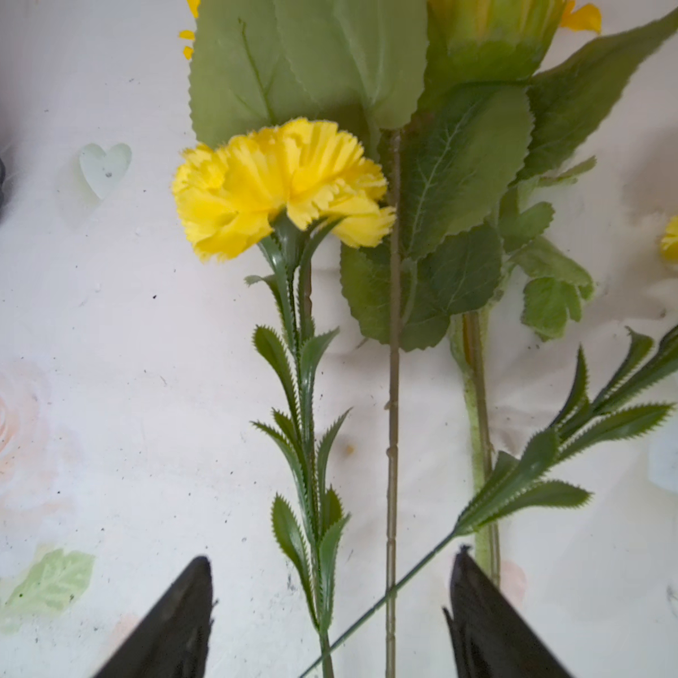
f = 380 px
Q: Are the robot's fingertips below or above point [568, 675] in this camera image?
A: above
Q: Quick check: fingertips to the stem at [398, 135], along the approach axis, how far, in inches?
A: 4.0
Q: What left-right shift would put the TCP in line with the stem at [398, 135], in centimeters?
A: 2.5 right
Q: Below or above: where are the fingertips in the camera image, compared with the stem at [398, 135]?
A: below
